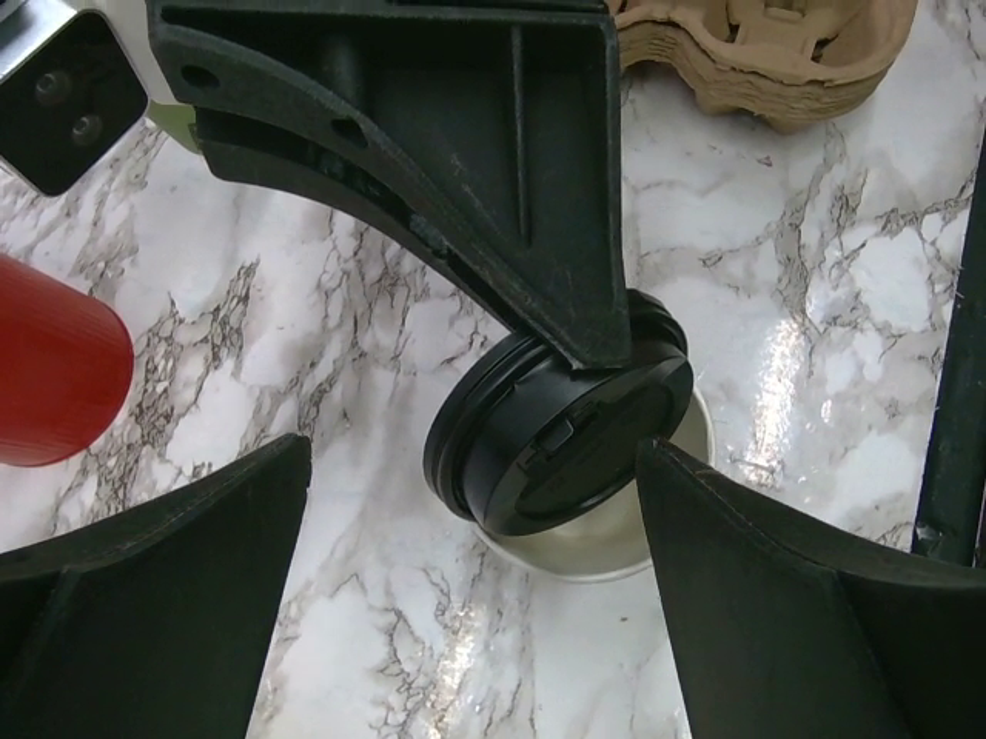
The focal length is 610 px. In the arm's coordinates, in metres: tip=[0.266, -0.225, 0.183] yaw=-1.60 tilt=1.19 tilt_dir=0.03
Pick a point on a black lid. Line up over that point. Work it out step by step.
Black lid: pixel (532, 439)
Where the gripper would land: (477, 459)
Error right in the image ≈ 0.015 m
Error up in the image ≈ 0.003 m
Image right, in the arm's axes = (cos(yaw), sin(yaw)) = (cos(-1.60), sin(-1.60)) = (-0.029, -1.000)
Image up, in the arm's axes = (-sin(yaw), cos(yaw)) = (1.000, -0.029)
Move = error right * image right + error up * image up = 0.015 * (-0.029, -1.000) + 0.003 * (1.000, -0.029) = (0.003, -0.015) m
Target = tip + move = (0.266, -0.225) + (0.003, -0.015) = (0.269, -0.240) m
Distance to move = sqrt(0.003^2 + (-0.015)^2) = 0.015 m
Lined up to begin with (within 0.02 m)? 0.015 < 0.02, so yes
